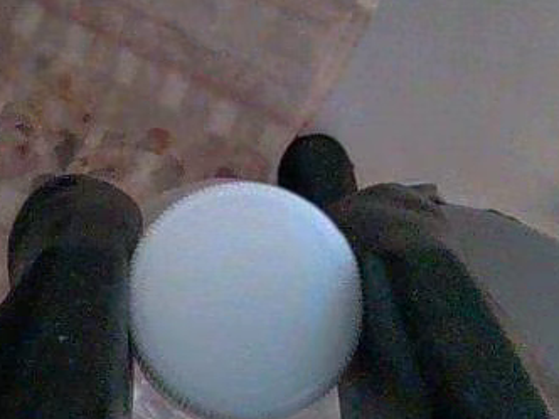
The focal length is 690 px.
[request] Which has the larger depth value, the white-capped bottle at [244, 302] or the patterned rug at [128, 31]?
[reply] patterned rug
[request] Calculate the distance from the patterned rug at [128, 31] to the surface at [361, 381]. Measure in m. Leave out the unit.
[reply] 0.596
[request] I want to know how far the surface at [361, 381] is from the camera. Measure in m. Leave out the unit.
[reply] 0.083
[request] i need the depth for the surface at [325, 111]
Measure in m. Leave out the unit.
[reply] 0.652
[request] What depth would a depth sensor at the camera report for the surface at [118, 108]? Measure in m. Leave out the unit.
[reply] 0.641
